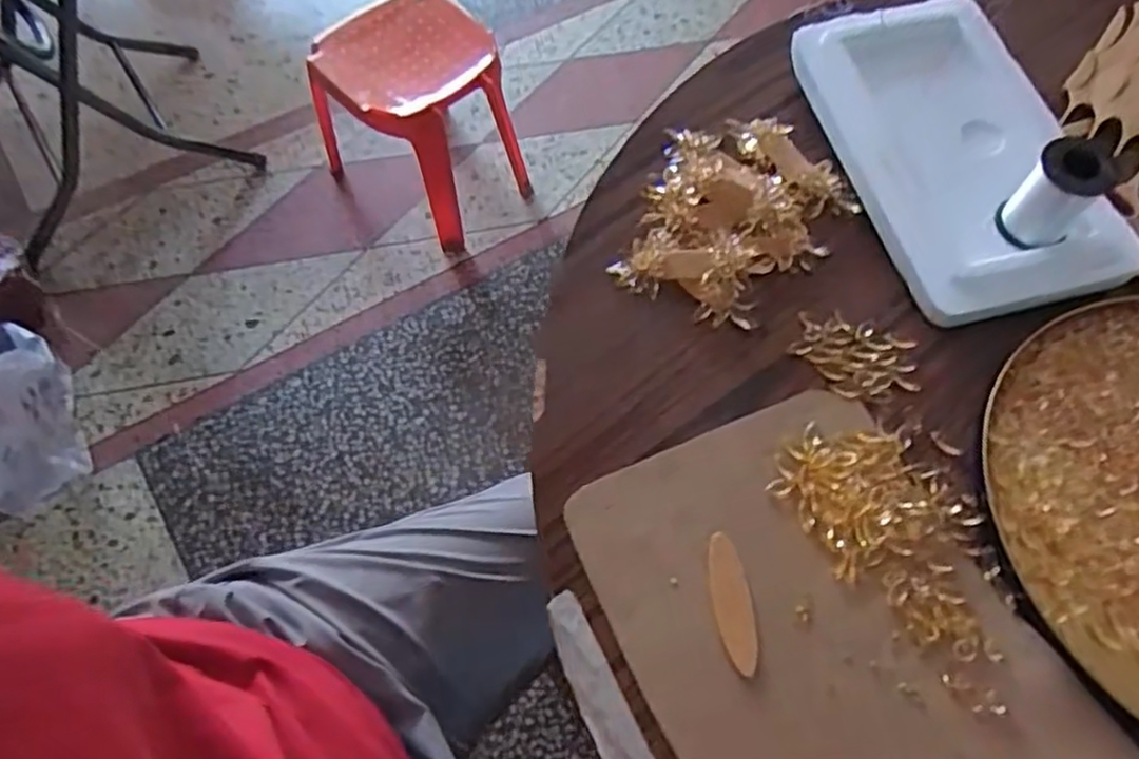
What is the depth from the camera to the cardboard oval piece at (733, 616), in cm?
38.9
